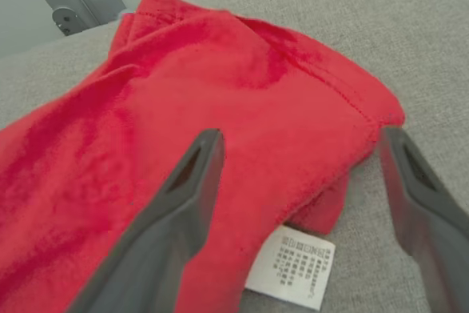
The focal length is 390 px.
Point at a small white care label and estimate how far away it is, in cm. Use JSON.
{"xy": [291, 265], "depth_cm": 16.1}
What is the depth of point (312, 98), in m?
0.192
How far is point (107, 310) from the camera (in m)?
0.060
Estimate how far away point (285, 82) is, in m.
0.204
